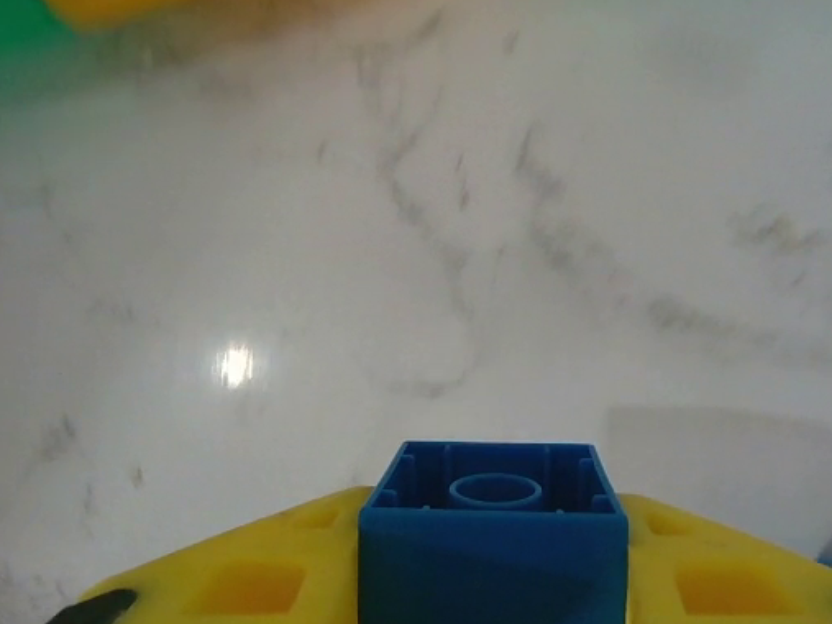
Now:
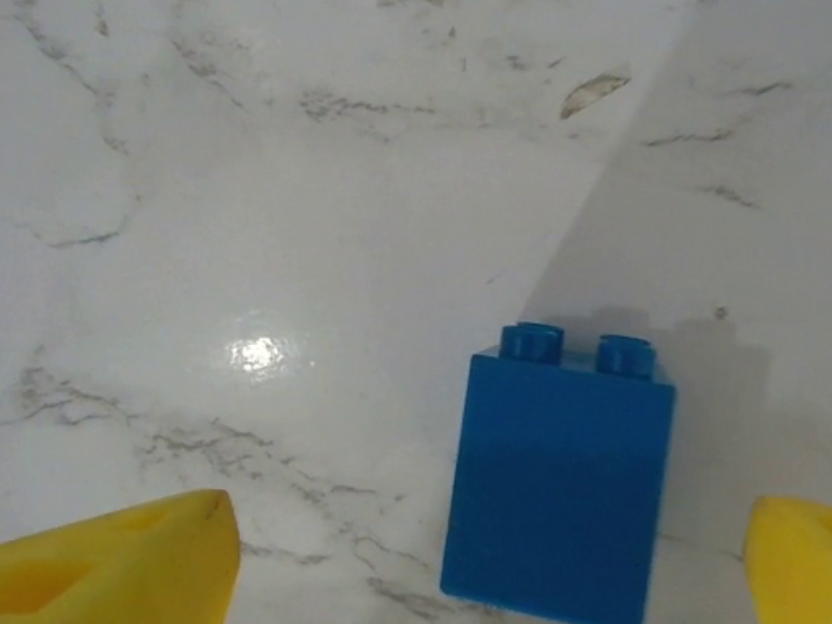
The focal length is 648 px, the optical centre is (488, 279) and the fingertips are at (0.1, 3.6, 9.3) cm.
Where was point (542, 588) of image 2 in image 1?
out of view
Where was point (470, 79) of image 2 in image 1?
[810, 323]
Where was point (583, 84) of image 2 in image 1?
out of view
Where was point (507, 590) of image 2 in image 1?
out of view
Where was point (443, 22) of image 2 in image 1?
[792, 267]
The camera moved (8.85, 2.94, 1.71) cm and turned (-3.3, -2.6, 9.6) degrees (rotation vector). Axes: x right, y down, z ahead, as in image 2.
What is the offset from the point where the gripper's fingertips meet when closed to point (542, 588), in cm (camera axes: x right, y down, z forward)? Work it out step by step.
Same point in image 1: out of view, so can't triangulate
Depth by eye ≈ 9.8 cm
Right of the camera = (x − centre x) × depth / focal length = (542 − 488) × 9.8 / 648 = 0.8 cm
Down from the camera = (y − centre y) × depth / focal length = (588 − 279) × 9.8 / 648 = 4.7 cm
Offset = (right, down, depth) − fingertips = (0.8, 4.7, 9.8) − (0.1, 3.6, 9.3) = (0.7, 1.1, 0.5) cm
Between the fingers? maybe
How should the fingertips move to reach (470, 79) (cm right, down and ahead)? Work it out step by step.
Same point in image 1: (810, 323)
Lens distortion: small
With the camera's turn undone = (810, 323) rotated by (3.3, 2.6, -9.6) degrees = (847, 228)
Parallax in x = 847 − 470 = 377 px
Pixels from centre = 847 − 488 = 359 px
Depth = (focal length × move right − pixels from centre × move ahead) / parallax = (648 × 8.85 − 359 × 1.71) / 377 = (5734.8 − 613.89) / 377 = 5120.91 / 377 = 13.6 cm
Right of the camera = (x − centre x) × depth / focal length = (470 − 488) × 13.6 / 648 = -0.4 cm
Down from the camera = (y − centre y) × depth / focal length = (79 − 279) × 13.6 / 648 = -4.2 cm
Offset = (right, down, depth) − fingertips = (-0.4, -4.2, 13.6) − (0.1, 3.6, 9.3) = (-0.5, -7.8, 4.3) cm
Between the fingers? no
